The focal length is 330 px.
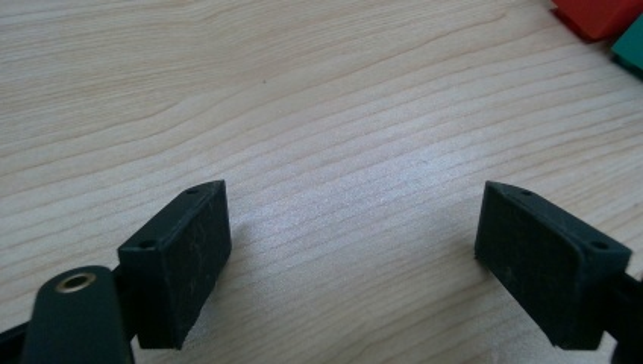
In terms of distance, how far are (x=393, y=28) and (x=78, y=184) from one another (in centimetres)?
14.4

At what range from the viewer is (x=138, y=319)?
59 millimetres

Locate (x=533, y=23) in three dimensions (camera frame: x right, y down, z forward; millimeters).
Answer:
(101, -76, 156)

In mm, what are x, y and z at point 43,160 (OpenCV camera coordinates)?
(-101, -8, 118)

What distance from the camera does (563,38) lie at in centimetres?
15.0

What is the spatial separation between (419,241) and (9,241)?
12.9 cm

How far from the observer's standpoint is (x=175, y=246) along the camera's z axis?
2.39 inches

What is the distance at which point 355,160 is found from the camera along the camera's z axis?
0.118m

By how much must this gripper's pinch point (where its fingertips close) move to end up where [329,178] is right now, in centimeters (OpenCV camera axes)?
(-0.7, -0.9, 0.1)

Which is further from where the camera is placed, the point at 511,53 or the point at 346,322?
the point at 511,53

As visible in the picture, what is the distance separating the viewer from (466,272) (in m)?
0.099

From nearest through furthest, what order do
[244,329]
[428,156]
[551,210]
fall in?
[551,210] → [244,329] → [428,156]

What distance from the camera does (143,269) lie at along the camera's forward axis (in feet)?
0.188

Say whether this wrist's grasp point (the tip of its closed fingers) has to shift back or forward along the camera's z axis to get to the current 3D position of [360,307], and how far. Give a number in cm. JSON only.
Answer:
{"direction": "back", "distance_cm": 1.9}

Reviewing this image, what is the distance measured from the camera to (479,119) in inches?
5.02

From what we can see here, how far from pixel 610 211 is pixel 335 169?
0.093 metres

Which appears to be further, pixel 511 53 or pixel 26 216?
pixel 511 53

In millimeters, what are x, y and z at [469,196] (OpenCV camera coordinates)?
(50, 5, 111)

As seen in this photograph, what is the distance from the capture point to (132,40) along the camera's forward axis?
149mm

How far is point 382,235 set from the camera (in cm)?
10.5

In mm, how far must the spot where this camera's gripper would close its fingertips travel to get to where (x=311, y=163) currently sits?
20

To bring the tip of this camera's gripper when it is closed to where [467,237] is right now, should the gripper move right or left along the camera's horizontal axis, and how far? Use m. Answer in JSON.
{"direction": "right", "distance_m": 0.037}

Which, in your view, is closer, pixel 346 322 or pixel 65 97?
pixel 346 322

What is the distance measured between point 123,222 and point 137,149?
0.094 ft

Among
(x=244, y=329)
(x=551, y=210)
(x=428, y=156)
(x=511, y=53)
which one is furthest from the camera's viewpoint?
(x=511, y=53)

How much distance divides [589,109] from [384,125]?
0.083 meters

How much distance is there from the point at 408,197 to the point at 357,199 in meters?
0.017
